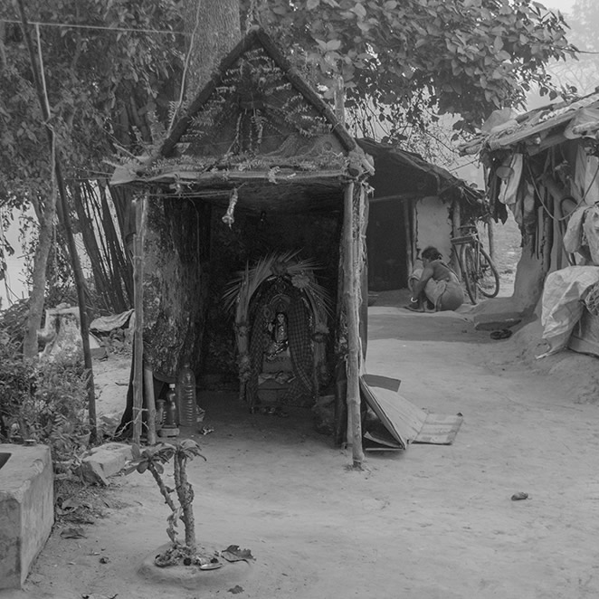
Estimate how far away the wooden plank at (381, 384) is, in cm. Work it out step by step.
Edges: (362, 377), (400, 386)
True size ≈ 36.9 cm
Size in the image = √((400 - 362)² + (386 - 377)²) = 39 px
Focal length ≈ 830 px
Distance from the camera = focal length · true size / size in the image = 830 · 36.9 / 39 = 785.3 cm
